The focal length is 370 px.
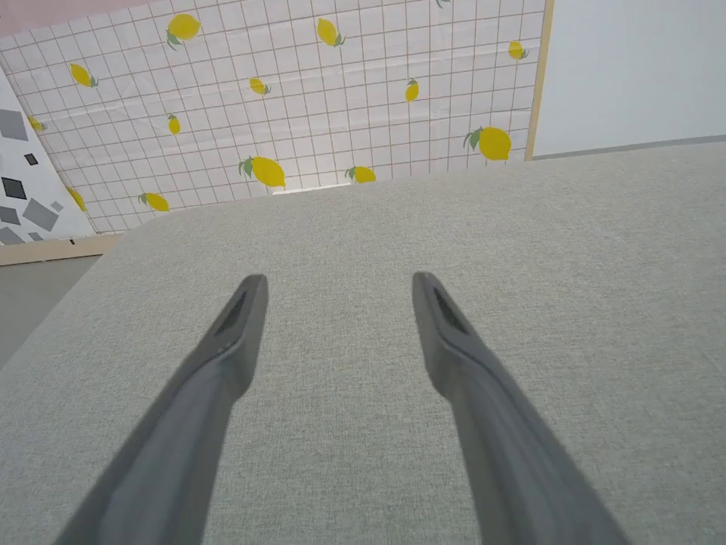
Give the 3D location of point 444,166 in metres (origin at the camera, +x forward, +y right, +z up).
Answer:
(0.972, 0.210, 0.276)

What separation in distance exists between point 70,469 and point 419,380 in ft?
0.72

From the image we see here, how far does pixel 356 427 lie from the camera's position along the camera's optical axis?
212 millimetres

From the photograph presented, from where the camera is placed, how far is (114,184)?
36.49 inches

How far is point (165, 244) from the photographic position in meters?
0.40

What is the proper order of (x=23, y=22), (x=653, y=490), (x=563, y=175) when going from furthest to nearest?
(x=23, y=22) > (x=563, y=175) > (x=653, y=490)

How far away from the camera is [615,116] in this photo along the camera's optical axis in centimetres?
107.4

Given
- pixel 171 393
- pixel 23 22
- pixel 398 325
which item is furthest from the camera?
pixel 23 22

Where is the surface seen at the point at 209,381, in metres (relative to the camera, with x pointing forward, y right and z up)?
(0.071, -0.030, -0.022)

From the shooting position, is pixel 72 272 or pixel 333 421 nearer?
pixel 333 421

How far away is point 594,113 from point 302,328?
1159 mm

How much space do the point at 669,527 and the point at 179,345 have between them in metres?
0.30

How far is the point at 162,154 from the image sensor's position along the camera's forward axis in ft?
2.92

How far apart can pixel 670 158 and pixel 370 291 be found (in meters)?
0.40

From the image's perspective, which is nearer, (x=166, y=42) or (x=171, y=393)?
(x=171, y=393)

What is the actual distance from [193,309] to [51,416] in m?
0.12

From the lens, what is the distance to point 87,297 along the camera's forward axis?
13.58 inches

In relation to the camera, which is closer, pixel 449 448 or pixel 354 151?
pixel 449 448

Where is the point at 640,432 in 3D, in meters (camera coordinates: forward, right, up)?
(0.197, 0.140, -0.081)

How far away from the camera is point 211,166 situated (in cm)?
92.2

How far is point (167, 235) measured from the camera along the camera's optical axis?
1.377 ft

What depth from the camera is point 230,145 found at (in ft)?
2.94

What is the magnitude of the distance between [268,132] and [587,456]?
0.89 meters
